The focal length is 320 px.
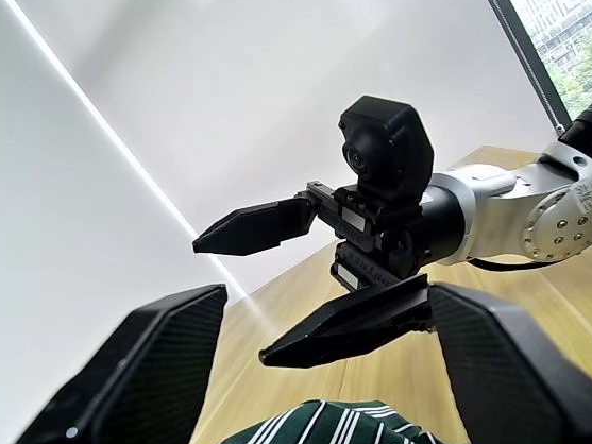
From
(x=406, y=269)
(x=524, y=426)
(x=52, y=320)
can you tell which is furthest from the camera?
(x=52, y=320)

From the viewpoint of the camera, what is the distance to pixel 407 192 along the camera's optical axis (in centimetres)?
16.6

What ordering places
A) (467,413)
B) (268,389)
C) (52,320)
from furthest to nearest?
(52,320)
(268,389)
(467,413)

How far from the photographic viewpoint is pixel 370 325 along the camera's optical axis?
123 mm

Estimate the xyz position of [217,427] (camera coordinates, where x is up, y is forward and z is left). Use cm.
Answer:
(-25.7, 38.6, 9.8)

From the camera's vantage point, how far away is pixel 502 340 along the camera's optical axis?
0.059 m

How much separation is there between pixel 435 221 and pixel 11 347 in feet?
2.437

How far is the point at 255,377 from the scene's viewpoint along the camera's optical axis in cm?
44.4

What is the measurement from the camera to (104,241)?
852 millimetres

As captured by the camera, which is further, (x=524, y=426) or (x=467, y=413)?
(x=467, y=413)

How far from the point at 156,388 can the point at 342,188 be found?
0.498 feet

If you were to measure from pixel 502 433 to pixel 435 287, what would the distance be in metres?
0.041

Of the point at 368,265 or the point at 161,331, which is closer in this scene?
the point at 161,331

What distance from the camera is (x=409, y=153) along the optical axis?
0.510 ft

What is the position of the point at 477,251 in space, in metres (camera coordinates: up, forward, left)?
(-0.020, 0.211, -0.124)

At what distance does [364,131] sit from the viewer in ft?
0.519

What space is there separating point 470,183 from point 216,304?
0.174 m

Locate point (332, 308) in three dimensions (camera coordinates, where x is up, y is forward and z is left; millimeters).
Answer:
(-35, 125, -15)

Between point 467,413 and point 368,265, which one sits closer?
point 467,413

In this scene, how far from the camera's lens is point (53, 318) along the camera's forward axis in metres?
0.673

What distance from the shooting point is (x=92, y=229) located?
2.783ft

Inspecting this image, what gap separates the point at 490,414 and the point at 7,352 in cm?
77.3

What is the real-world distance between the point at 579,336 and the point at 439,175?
5.86 inches
